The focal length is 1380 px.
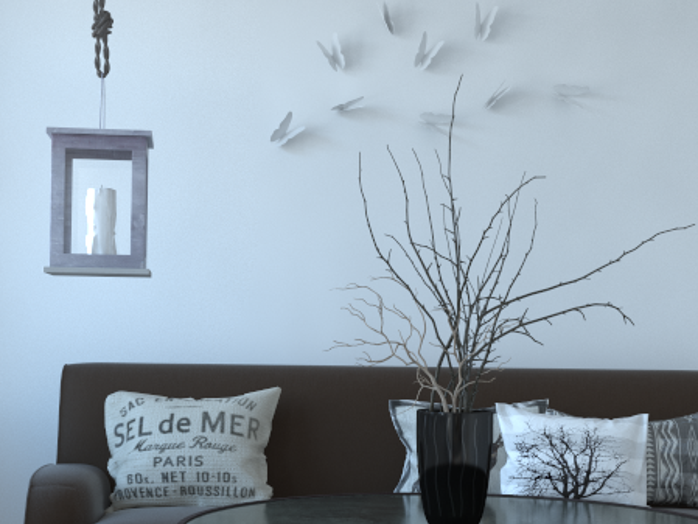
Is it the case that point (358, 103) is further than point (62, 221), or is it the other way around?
point (358, 103)

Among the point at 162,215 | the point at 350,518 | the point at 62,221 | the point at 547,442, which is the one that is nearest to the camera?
the point at 62,221

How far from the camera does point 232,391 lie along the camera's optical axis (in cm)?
417

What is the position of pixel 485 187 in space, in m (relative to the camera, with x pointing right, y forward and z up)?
(0.45, 4.49, 0.24)

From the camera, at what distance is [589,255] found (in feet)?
14.8

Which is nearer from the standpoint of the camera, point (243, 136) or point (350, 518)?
point (350, 518)

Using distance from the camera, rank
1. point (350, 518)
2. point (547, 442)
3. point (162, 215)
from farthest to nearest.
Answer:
point (162, 215)
point (547, 442)
point (350, 518)

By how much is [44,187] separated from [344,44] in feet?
3.49

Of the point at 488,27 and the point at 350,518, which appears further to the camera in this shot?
the point at 488,27

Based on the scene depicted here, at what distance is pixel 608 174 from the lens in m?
4.52

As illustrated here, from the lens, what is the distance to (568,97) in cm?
452

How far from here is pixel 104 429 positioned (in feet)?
13.5

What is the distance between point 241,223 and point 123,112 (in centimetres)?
51

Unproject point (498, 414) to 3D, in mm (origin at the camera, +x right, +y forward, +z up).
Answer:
(433, 3979, -443)

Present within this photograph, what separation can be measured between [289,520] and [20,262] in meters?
1.58

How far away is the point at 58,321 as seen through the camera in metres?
4.39

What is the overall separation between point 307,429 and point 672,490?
110 centimetres

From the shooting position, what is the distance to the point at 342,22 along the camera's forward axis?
4.49m

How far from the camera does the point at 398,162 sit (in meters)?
4.48

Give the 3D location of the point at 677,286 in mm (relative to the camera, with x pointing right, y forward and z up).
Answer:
(1082, 4520, -82)

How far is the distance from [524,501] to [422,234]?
1126 mm

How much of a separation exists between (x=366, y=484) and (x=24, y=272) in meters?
1.28

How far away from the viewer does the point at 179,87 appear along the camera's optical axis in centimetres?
445
